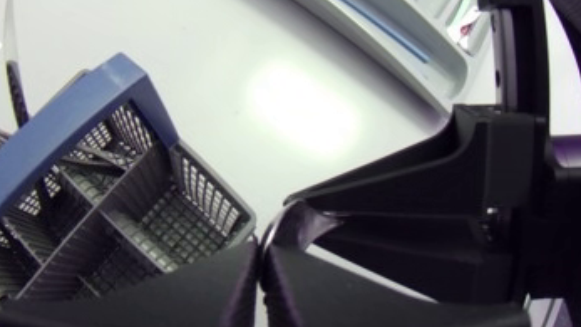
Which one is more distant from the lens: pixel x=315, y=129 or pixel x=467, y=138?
The more distant is pixel x=315, y=129.

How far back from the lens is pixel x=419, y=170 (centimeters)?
Roughly 11.8 cm.

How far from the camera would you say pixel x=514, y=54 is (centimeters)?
11.2 cm, roughly.

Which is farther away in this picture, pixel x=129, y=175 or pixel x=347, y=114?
Pixel x=347, y=114.

